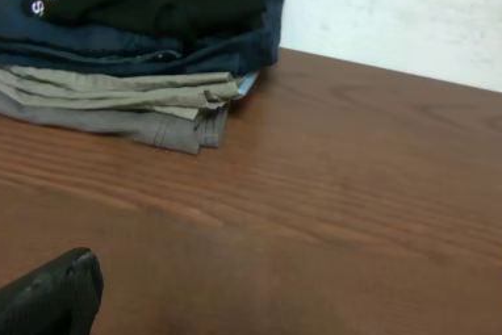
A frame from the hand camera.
How far away from the fingertips is the khaki-grey garment at pixel (168,132) (centimeters)? Answer: 29.6 centimeters
